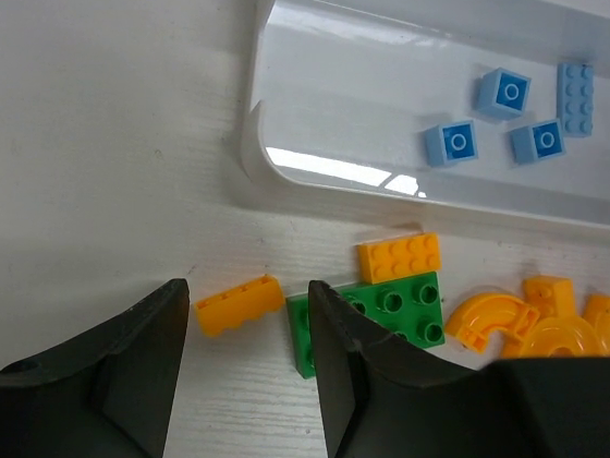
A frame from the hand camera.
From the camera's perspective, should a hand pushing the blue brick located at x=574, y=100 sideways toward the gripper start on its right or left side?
right

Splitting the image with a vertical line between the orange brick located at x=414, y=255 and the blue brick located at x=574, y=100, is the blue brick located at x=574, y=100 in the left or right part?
right

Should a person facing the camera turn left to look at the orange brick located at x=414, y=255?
yes

